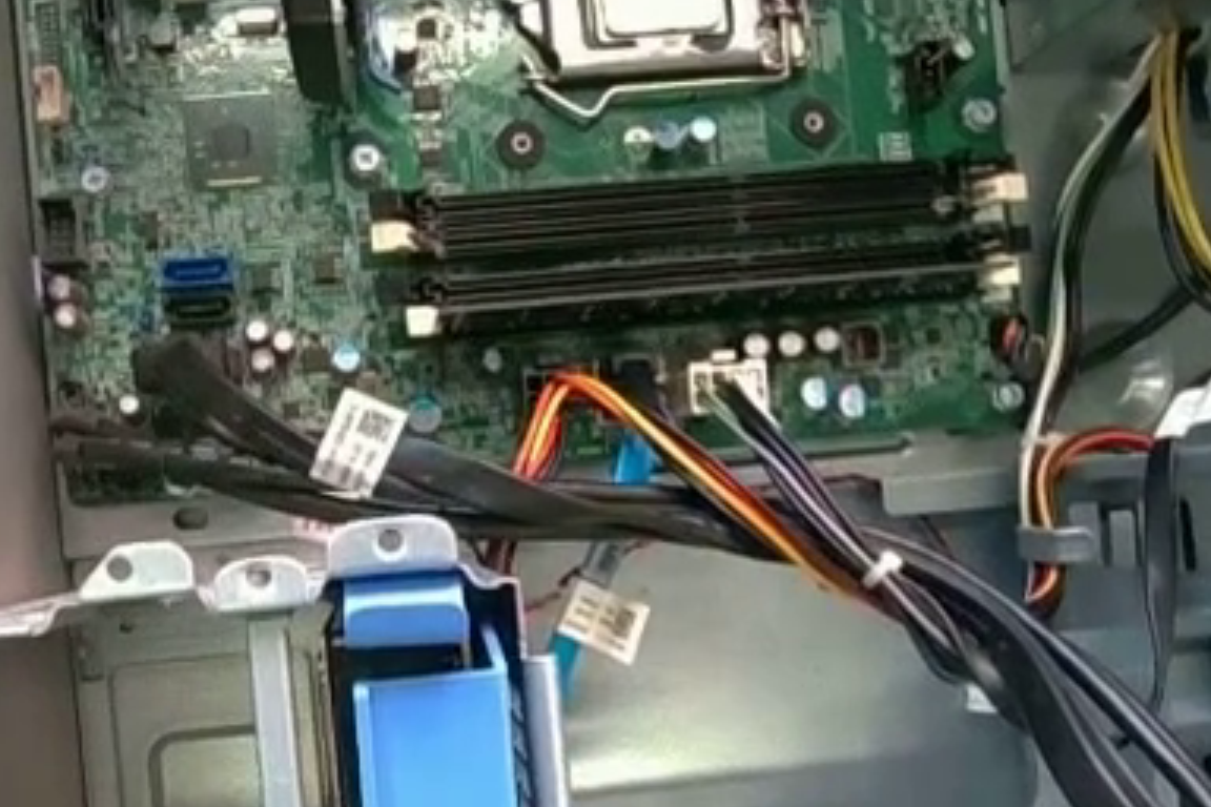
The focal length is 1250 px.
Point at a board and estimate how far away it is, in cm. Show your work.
Pixel: (178, 140)
Edges: (31, 119), (995, 77)
Apparent size = √((995 − 31)² + (119 − 77)²) = 965 px
Real size ≈ 24.3 cm
Distance from the camera = focal length × real size / apparent size = 1250 × 24.3 / 965 = 31.5 cm
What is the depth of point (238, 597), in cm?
16.6
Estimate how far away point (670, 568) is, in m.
0.329
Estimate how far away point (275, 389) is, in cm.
30.5
